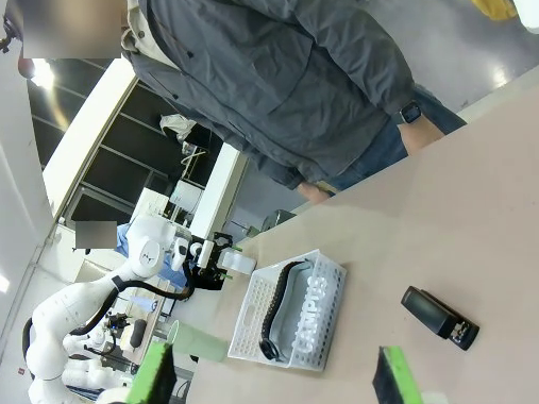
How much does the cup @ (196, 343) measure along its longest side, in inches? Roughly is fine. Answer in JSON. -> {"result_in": 7}
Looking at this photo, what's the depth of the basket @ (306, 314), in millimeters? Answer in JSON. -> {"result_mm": 664}
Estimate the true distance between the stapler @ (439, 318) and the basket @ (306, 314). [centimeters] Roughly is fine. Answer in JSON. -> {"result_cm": 30}
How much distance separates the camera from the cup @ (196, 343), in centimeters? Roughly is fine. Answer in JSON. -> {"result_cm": 100}
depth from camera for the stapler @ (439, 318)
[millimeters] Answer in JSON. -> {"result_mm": 396}
